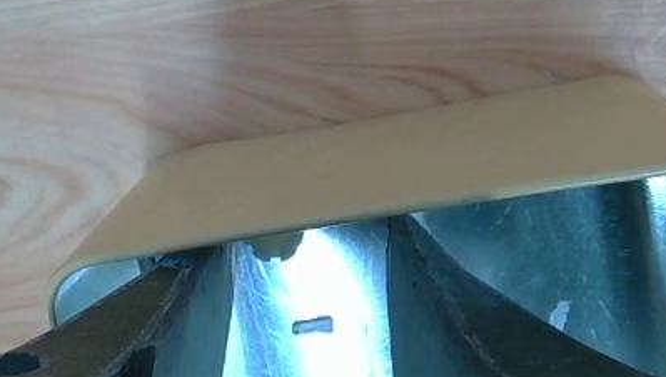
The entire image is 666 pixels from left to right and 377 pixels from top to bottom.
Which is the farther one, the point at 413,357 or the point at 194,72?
the point at 194,72

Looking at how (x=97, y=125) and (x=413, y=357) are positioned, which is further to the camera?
(x=97, y=125)

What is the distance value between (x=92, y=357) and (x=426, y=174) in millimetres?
63

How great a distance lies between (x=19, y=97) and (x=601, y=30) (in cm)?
12.4

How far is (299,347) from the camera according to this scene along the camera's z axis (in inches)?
6.68

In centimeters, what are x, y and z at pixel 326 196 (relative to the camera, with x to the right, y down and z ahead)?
(-0.1, 0.1, 12.1)

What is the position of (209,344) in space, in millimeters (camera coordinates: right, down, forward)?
(-19, 24, 111)

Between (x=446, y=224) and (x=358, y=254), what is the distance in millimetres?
21

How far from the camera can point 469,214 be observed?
152mm

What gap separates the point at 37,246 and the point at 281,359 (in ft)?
0.208

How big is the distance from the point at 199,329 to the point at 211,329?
12mm

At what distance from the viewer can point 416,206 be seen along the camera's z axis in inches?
4.43

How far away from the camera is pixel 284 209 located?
4.71 inches

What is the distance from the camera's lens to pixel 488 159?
121 mm

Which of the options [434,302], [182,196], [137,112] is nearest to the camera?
[434,302]

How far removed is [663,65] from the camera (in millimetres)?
142

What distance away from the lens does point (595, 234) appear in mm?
150

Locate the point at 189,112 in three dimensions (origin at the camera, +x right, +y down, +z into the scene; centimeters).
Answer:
(-3.1, -1.6, 15.5)

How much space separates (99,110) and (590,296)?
0.113 metres

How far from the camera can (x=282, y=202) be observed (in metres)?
0.123

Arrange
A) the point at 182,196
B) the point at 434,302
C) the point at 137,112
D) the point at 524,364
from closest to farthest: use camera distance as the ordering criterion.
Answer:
the point at 524,364, the point at 434,302, the point at 182,196, the point at 137,112

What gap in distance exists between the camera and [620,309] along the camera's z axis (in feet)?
0.514
